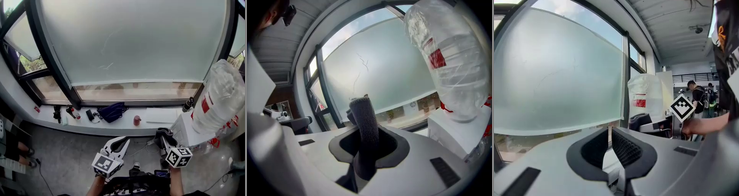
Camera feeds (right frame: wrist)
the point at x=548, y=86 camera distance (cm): 45.5
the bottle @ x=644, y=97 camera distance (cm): 52.1
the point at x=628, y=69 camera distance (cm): 117.8
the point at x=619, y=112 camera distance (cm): 121.7
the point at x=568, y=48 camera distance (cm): 53.8
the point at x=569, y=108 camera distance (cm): 60.8
